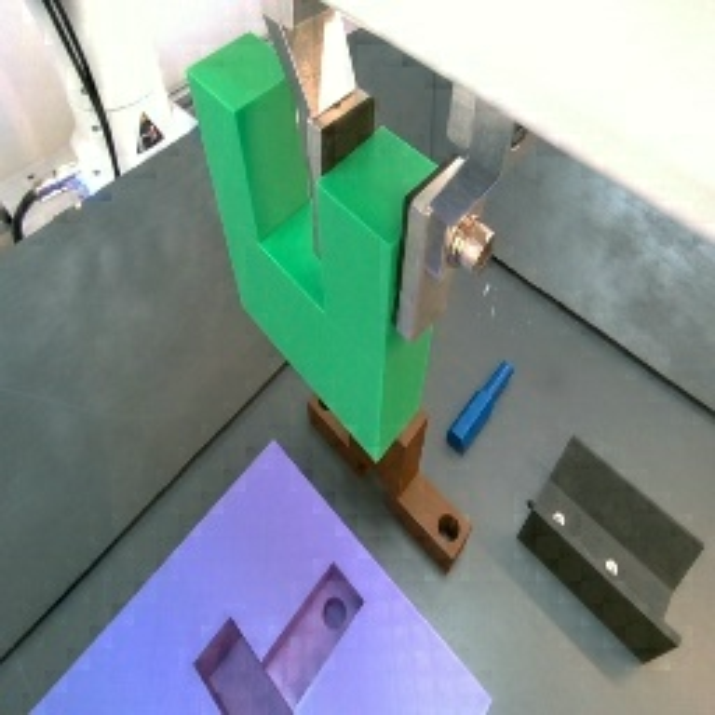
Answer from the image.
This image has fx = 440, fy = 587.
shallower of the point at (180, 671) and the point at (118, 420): The point at (180, 671).
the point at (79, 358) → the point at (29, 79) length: 580 millimetres.
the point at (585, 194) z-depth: 525 millimetres.
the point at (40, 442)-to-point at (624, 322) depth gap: 133 millimetres.
